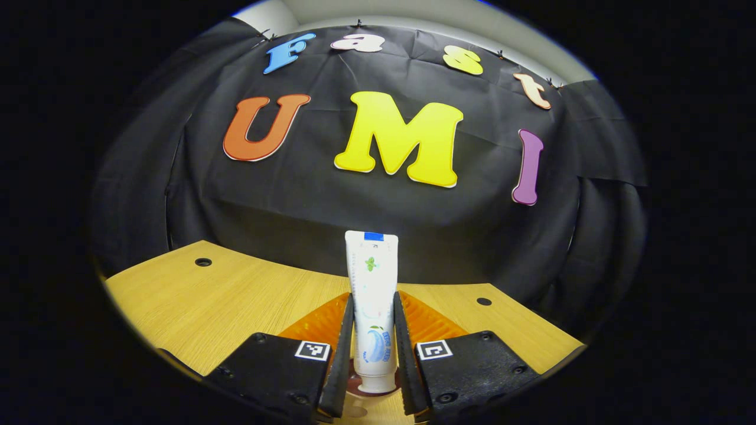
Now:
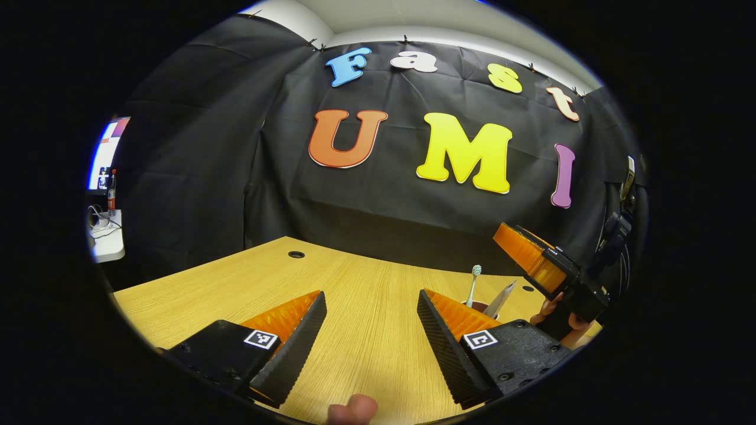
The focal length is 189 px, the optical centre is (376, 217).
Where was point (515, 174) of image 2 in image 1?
[466, 164]
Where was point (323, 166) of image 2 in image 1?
[234, 160]
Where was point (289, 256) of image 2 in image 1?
[195, 264]
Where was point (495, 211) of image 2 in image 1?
[438, 208]
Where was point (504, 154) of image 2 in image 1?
[451, 138]
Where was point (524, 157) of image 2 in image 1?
[478, 143]
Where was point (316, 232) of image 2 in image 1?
[230, 236]
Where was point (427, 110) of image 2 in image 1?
[357, 89]
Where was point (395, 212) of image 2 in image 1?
[307, 212]
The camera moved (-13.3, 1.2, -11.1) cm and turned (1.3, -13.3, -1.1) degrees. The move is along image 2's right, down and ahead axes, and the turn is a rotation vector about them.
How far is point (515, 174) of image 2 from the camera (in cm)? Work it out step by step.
Match in image 1: (466, 164)
Lens distortion: too large to triangulate
Depth by eye ≈ 55.1 cm
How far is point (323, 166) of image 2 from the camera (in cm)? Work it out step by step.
Match in image 1: (234, 160)
Lens distortion: too large to triangulate
Depth by eye ≈ 65.7 cm
